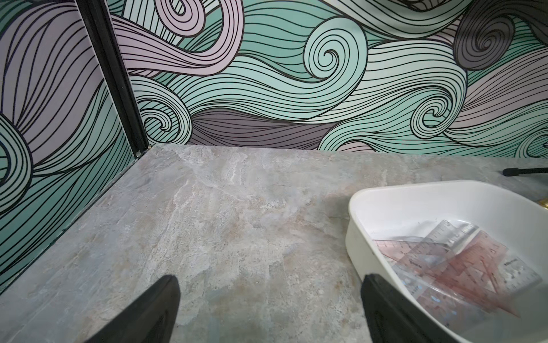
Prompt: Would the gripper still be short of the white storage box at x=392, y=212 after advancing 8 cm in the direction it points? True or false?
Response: true

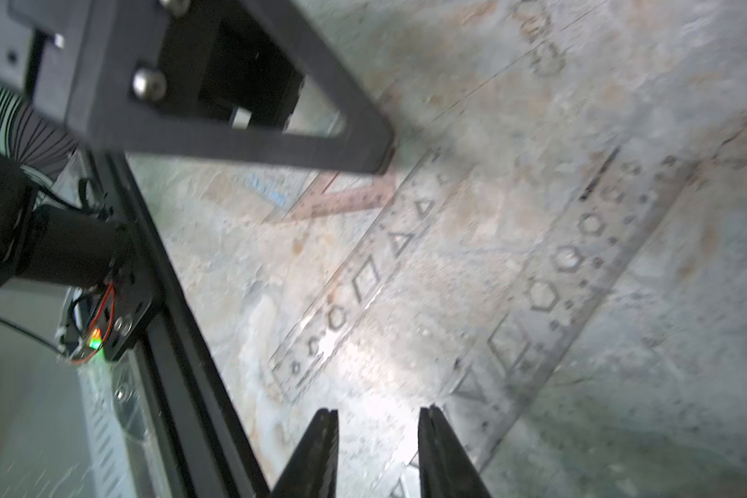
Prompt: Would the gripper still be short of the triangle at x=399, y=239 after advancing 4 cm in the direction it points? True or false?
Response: true

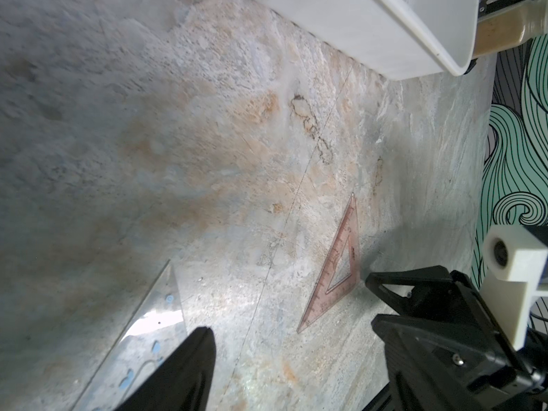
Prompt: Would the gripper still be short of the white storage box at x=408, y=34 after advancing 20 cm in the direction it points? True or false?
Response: false

